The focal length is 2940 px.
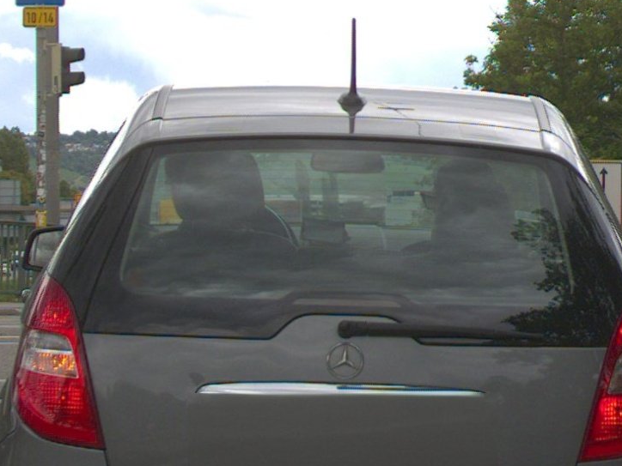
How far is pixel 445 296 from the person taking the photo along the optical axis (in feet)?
22.8

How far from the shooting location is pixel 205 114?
274 inches

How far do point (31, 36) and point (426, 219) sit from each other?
2905cm

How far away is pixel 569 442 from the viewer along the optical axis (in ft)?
21.5

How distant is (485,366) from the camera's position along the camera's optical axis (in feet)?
21.7

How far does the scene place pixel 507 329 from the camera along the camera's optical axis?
7019mm

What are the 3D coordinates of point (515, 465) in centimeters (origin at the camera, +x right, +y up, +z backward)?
(45, -52, -657)

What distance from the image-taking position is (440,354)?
21.7ft

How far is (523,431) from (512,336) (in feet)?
0.80

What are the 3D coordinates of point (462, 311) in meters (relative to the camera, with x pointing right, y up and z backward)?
(0.34, -0.18, -6.65)

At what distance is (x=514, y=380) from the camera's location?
660cm

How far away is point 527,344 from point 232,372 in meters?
0.68

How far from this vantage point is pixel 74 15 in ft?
117

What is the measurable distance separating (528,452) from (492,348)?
0.81ft

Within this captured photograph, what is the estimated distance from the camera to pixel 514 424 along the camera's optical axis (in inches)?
260

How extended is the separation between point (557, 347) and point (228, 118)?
94 cm

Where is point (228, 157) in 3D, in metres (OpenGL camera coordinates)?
(-0.19, 0.17, -6.70)

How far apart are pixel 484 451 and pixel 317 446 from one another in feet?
1.22
